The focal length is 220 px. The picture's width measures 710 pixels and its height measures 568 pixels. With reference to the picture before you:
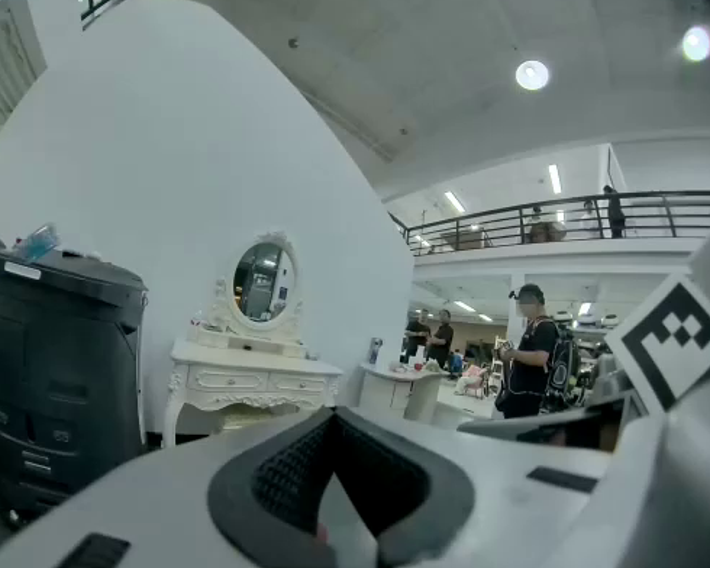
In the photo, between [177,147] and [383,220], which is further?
[383,220]

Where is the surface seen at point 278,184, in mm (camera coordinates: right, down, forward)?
(-553, -757, 1518)

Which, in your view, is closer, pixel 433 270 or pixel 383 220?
pixel 383 220

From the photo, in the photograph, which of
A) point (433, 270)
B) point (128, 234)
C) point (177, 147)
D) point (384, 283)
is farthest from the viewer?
point (433, 270)

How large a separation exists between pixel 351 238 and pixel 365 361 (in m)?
1.19

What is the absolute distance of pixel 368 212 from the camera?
7.083ft

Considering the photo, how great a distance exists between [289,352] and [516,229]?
169.72 inches

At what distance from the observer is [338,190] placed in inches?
75.06

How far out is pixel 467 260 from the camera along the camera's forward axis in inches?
153.47

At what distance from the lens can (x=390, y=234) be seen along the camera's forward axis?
7.829 ft

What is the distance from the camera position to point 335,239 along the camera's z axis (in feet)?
6.12

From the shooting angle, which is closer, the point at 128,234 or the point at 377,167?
the point at 128,234

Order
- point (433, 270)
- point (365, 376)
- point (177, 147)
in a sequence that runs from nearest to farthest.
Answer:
point (177, 147) → point (365, 376) → point (433, 270)

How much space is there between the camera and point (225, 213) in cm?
125.2

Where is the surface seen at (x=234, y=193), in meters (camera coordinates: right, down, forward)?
(-0.793, -0.626, 1.290)

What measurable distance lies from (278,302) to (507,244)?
414.5 cm

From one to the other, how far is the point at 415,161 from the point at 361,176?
12.279 ft

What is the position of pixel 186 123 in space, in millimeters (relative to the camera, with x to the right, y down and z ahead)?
(-1075, -1107, 1037)

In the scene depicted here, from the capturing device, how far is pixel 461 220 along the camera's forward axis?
14.484 ft

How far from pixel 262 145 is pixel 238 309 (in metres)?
1.23

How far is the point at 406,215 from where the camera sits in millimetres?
5882

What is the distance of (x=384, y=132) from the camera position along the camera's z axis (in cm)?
471.4

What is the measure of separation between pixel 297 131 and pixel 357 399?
252.9cm
